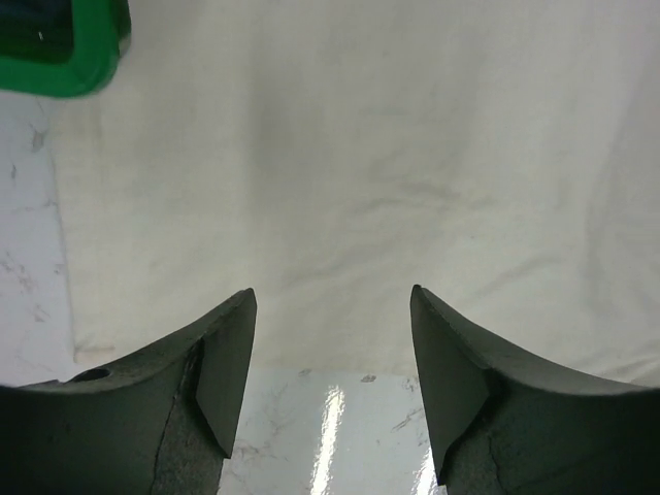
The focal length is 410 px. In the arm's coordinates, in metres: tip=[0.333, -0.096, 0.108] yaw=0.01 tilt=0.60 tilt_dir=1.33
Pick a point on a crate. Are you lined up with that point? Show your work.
Crate: at (73, 52)
Going straight down, the gripper lands at: (305, 232)
Offset right in the picture ≈ -0.085 m
Offset up in the picture ≈ 0.087 m
Picture right, in the arm's axes = (cos(yaw), sin(yaw)) = (cos(0.01), sin(0.01)) = (1.000, 0.010)
Picture up, in the arm's axes = (-sin(yaw), cos(yaw)) = (-0.010, 1.000)
Move = offset right · picture right + offset up · picture up = -0.085 · (1.000, 0.010) + 0.087 · (-0.010, 1.000) = (-0.086, 0.086) m
Goal = tip + move = (0.333, -0.096) + (-0.086, 0.086) = (0.247, -0.010) m
Distance to move = √((-0.086)² + 0.086²) = 0.122 m
Lined up (within 0.02 m)? 0.122 ≥ 0.02, so no
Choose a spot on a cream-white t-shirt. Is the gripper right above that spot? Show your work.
Cream-white t-shirt: at (361, 186)
Going straight down, the gripper lands at: (305, 232)
Offset right in the picture ≈ 0.033 m
Offset up in the picture ≈ 0.028 m
Picture right, in the arm's axes = (cos(yaw), sin(yaw)) = (cos(0.01), sin(0.01)) = (1.000, 0.010)
Picture up, in the arm's axes = (-sin(yaw), cos(yaw)) = (-0.010, 1.000)
Move = offset right · picture right + offset up · picture up = 0.033 · (1.000, 0.010) + 0.028 · (-0.010, 1.000) = (0.033, 0.028) m
Goal = tip + move = (0.333, -0.096) + (0.033, 0.028) = (0.366, -0.068) m
Distance to move = √(0.033² + 0.028²) = 0.043 m
Lined up (within 0.02 m)? 0.043 ≥ 0.02, so no
